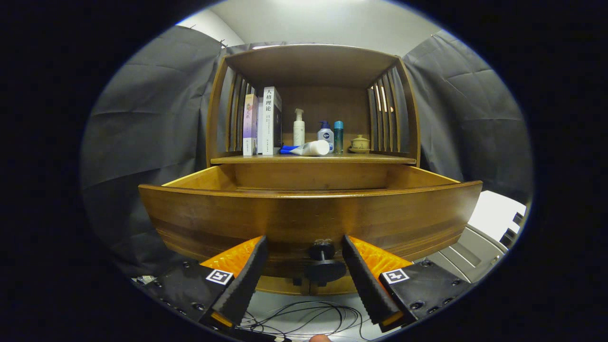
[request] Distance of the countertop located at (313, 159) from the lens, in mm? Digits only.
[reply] 337
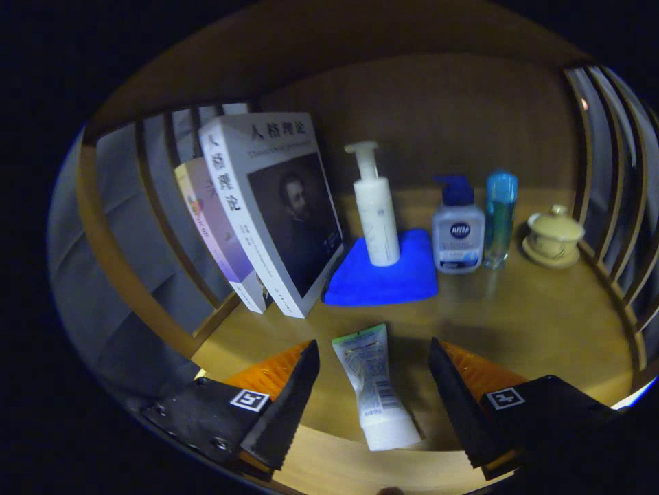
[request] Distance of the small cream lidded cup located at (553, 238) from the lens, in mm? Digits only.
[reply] 165
